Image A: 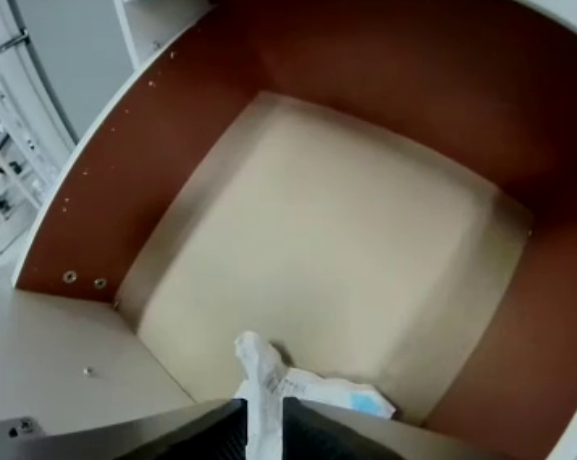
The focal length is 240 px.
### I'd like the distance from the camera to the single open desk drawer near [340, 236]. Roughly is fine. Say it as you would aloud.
twenty-one centimetres

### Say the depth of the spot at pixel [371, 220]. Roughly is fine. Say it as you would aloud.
twenty-one centimetres

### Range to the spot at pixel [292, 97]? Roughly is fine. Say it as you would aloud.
twenty-seven centimetres

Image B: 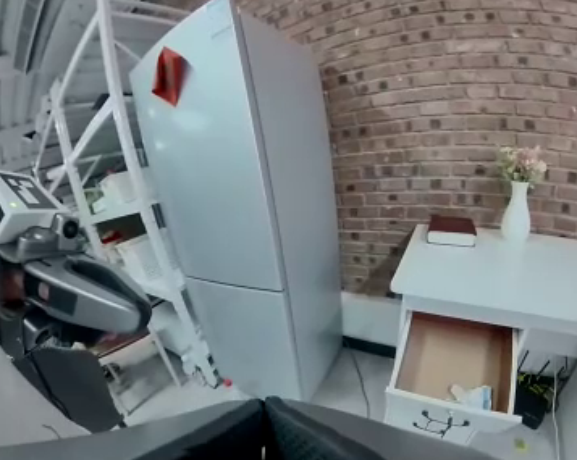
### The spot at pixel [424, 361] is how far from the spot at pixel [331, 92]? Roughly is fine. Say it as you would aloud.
one hundred nineteen centimetres

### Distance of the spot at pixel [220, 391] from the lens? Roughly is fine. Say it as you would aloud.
one hundred fourteen centimetres

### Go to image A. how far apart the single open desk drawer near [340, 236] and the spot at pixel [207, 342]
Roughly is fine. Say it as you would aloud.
sixteen centimetres

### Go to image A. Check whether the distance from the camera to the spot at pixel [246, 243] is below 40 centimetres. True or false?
true

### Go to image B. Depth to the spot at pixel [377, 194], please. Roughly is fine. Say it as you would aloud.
one hundred eighteen centimetres

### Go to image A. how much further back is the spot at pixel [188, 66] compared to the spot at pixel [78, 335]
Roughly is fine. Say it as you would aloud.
five centimetres

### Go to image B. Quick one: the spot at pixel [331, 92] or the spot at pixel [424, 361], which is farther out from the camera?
the spot at pixel [331, 92]

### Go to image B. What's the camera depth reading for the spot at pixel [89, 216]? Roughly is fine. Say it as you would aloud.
one hundred forty-eight centimetres

